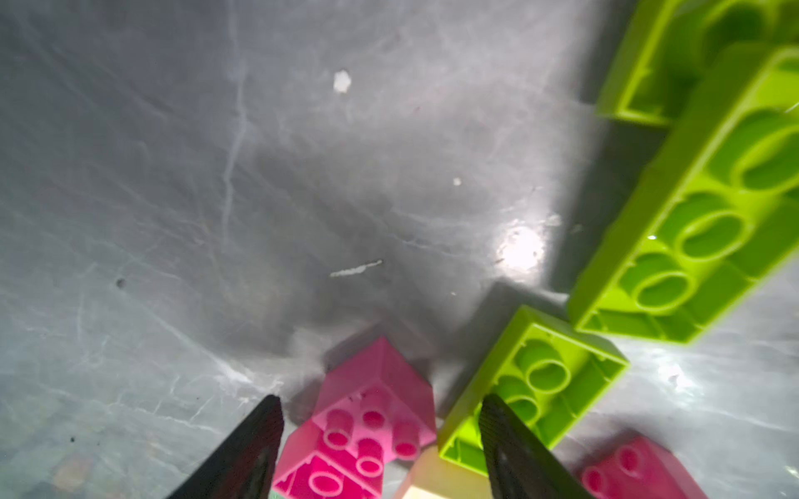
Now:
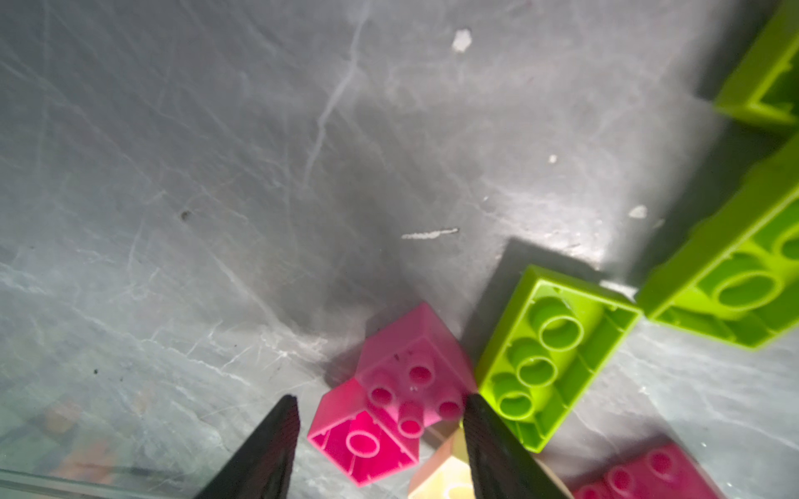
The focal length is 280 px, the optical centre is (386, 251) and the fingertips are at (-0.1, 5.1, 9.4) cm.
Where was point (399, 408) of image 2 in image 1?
[357, 449]
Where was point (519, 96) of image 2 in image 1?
[410, 126]
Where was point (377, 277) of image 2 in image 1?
[317, 317]
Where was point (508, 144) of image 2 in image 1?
[411, 173]
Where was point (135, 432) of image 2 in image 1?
[123, 491]
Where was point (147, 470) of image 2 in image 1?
out of view
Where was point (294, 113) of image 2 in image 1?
[199, 173]
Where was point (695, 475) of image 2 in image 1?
[661, 468]
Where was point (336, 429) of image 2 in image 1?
[298, 472]
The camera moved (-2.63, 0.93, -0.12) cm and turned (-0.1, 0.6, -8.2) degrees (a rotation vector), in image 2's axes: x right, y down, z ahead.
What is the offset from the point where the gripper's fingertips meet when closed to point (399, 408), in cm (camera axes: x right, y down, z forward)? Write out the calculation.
Same point in image 1: (357, 449)
Lens distortion: small
Without the rotation = (357, 449) rotated by (0.1, -0.6, 8.2) degrees = (326, 442)
Disparity in x = 326 - 399 = -73 px
Pixels from centre = 326 - 386 = -60 px
Depth = (focal length * move right - pixels from centre * move ahead) / disparity = (280 * (-2.63) - (-60) * (-0.12)) / (-73) = (-736.4 - 7.2) / (-73) = -743.6 / (-73) = 10.2 cm
Right of the camera ≈ 0.5 cm
Down from the camera ≈ 5.4 cm
From the fingertips = (right, down, depth) - fingertips = (0.5, 5.4, 10.2) - (-0.1, 5.1, 9.4) = (0.6, 0.3, 0.8) cm
Between the fingers? maybe
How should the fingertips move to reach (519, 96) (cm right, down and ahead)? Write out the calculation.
Same point in image 1: (410, 126)
Lens distortion: small
Without the rotation = (410, 126) rotated by (0.1, -0.6, 8.2) degrees = (425, 130)
Disparity in x = 425 - 519 = -94 px
Pixels from centre = 425 - 386 = 39 px
Depth = (focal length * move right - pixels from centre * move ahead) / disparity = (280 * (-2.63) - 39 * (-0.12)) / (-94) = (-736.4 - (-4.68)) / (-94) = -731.72 / (-94) = 7.8 cm
Right of the camera ≈ 3.8 cm
Down from the camera ≈ -4.1 cm
From the fingertips = (right, down, depth) - fingertips = (3.8, -4.1, 7.8) - (-0.1, 5.1, 9.4) = (3.9, -9.2, -1.6) cm
Between the fingers? no
